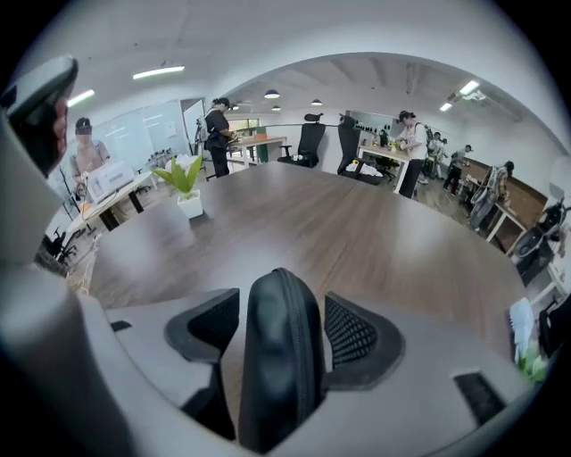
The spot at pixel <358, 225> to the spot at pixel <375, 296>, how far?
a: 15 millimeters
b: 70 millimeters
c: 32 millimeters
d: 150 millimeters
d
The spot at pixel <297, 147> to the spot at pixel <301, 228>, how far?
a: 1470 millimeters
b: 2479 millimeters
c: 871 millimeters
b
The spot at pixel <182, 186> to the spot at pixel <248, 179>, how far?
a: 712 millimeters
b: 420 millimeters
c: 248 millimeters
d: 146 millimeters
c
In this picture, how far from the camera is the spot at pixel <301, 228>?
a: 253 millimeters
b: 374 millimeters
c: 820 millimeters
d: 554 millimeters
a
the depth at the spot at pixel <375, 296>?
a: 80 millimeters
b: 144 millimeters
b
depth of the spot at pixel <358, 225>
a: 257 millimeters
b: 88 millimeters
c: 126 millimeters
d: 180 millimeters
a
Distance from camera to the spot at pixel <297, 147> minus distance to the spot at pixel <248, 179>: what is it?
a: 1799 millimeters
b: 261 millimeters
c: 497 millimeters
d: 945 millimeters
a
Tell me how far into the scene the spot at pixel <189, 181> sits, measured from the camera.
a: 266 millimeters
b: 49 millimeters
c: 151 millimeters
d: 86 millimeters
a
